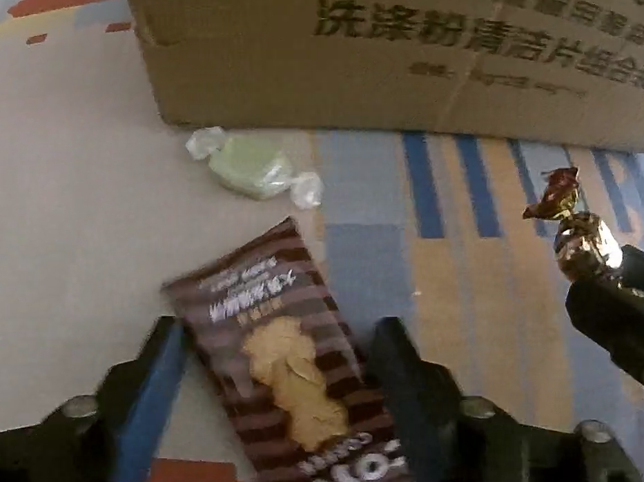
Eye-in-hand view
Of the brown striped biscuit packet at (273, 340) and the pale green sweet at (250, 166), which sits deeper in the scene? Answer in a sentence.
It would be the pale green sweet.
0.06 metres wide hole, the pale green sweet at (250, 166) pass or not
yep
